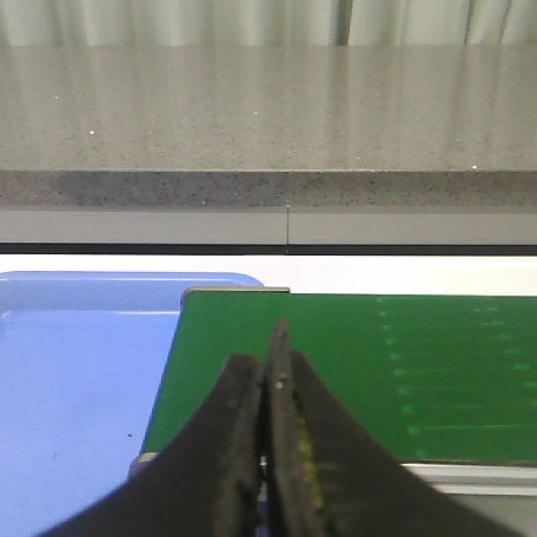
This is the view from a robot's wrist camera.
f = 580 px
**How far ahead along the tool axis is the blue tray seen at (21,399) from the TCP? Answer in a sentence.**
The blue tray is 262 mm ahead.

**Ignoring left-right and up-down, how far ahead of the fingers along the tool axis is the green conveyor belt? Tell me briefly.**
Approximately 195 mm.

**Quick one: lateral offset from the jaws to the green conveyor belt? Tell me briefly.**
Looks like 129 mm to the right.

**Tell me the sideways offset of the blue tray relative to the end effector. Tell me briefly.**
Close to 170 mm to the left.

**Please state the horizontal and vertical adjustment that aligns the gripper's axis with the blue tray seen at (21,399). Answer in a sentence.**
You'd move 170 mm to the left and 169 mm down.

